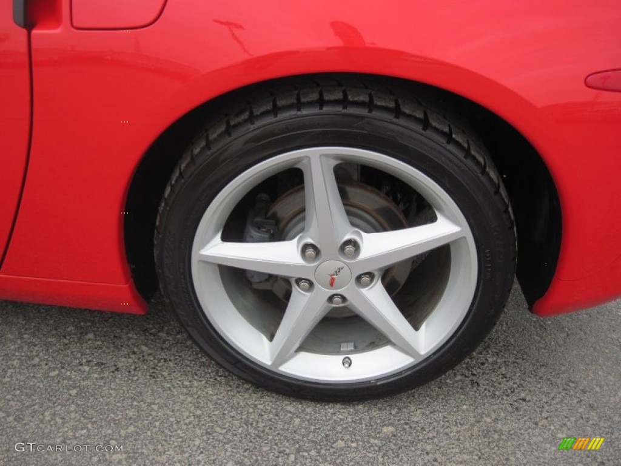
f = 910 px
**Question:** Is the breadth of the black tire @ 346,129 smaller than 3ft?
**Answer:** yes

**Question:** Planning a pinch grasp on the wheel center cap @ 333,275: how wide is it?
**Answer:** 0.2ft

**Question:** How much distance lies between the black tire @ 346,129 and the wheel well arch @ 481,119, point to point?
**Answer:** 1.1ft

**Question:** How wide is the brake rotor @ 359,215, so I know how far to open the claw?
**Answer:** 0.9ft

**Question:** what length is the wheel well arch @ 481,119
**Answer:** 2.7ft

